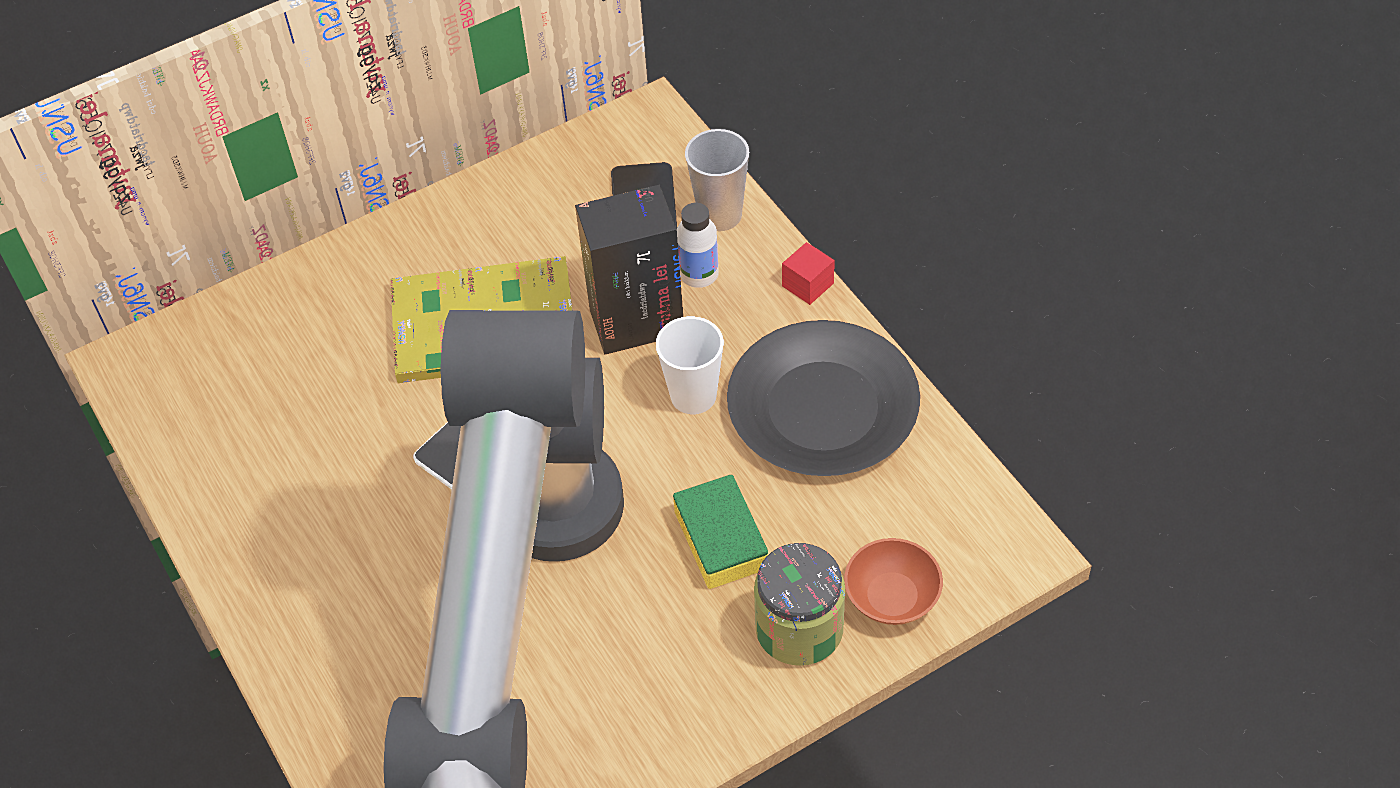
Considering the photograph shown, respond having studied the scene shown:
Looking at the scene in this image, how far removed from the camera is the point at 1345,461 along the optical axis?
2.874 m

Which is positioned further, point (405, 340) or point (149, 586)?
point (149, 586)

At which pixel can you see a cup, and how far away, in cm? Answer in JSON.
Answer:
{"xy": [719, 174], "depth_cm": 206.0}

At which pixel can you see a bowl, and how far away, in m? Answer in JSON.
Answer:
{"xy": [893, 581], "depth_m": 1.865}

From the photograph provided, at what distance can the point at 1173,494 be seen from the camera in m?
2.852

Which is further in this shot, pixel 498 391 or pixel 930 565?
pixel 930 565

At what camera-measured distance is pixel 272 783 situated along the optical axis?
263.5cm

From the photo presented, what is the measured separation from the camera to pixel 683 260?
207.2 cm

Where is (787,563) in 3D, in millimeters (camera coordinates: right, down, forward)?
(82, 158, 1773)

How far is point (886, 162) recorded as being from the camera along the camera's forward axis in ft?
10.743

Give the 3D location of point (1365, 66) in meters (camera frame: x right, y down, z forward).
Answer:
(1.178, -0.580, 3.362)

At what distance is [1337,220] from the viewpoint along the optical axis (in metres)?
3.155

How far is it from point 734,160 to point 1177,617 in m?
1.062

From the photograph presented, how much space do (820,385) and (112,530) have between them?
4.493 ft

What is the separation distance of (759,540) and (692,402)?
0.188 m

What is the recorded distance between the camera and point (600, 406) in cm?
181.3

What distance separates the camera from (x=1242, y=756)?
8.524 ft

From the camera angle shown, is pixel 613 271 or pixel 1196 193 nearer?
pixel 613 271

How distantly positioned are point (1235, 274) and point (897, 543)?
57.07 inches
